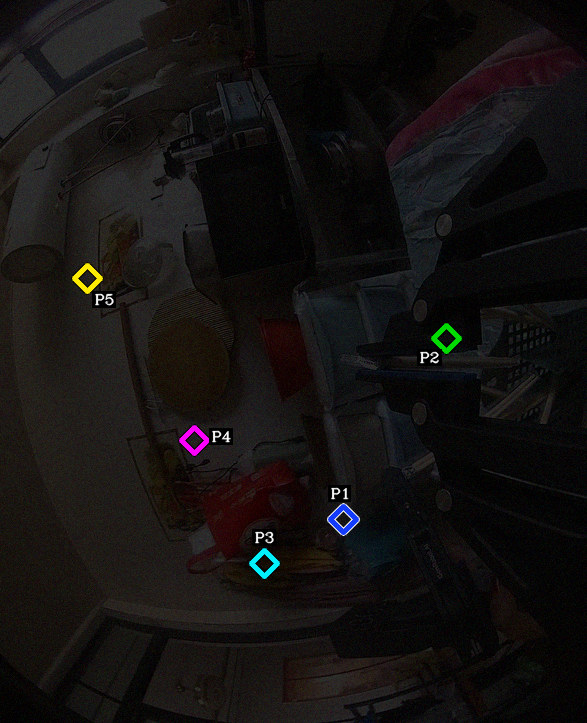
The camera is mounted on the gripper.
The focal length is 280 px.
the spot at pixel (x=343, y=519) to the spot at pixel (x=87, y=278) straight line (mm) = 1717
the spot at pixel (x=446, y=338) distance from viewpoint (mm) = 73
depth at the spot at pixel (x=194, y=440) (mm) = 1098
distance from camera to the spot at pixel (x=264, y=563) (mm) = 1025
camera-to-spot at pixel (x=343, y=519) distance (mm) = 1089
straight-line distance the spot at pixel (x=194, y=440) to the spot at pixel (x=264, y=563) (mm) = 657
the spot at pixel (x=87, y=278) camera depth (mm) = 1085
